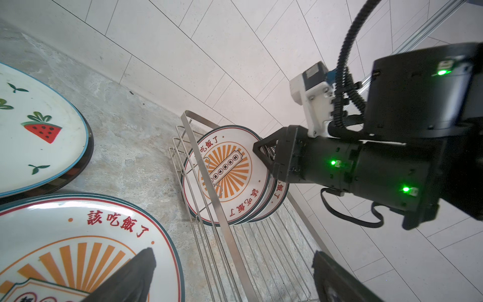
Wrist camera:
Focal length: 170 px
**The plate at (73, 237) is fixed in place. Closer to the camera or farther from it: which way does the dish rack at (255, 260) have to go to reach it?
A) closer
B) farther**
A

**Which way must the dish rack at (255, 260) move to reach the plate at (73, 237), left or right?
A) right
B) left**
B

